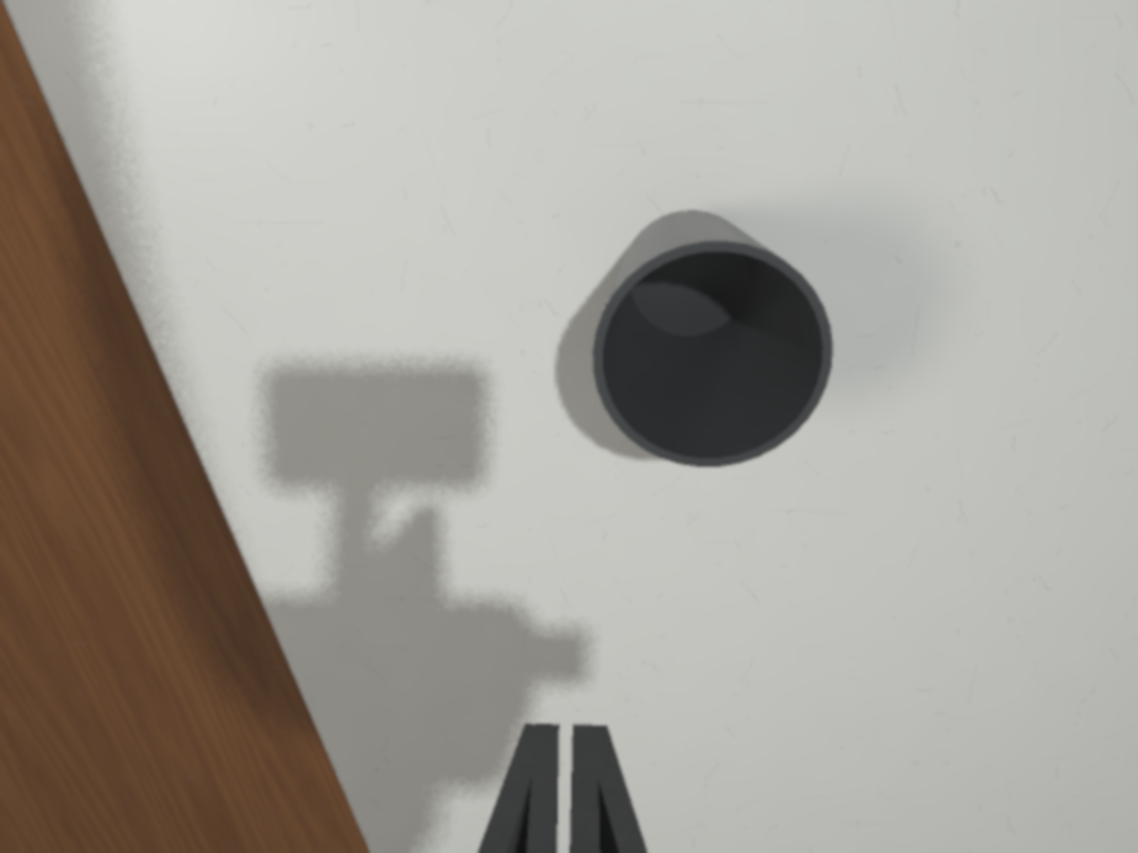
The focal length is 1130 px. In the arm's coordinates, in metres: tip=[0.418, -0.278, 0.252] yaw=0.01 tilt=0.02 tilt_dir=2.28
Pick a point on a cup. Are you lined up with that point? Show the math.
Cup: pixel (710, 343)
Spot straight below the gripper: (588, 152)
Error right in the picture ≈ 0.046 m
Error up in the picture ≈ -0.066 m
Picture right, in the arm's axes = (cos(yaw), sin(yaw)) = (cos(0.01), sin(0.01)) = (1.000, 0.010)
Picture up, in the arm's axes = (-sin(yaw), cos(yaw)) = (-0.010, 1.000)
Move = error right · picture right + error up · picture up = 0.046 · (1.000, 0.010) + (-0.066) · (-0.010, 1.000) = (0.047, -0.066) m
Goal = tip + move = (0.418, -0.278) + (0.047, -0.066) = (0.465, -0.344) m
Distance to move = √(0.047² + (-0.066)²) = 0.081 m
Lined up (within 0.02 m)? 0.081 ≥ 0.02, so no
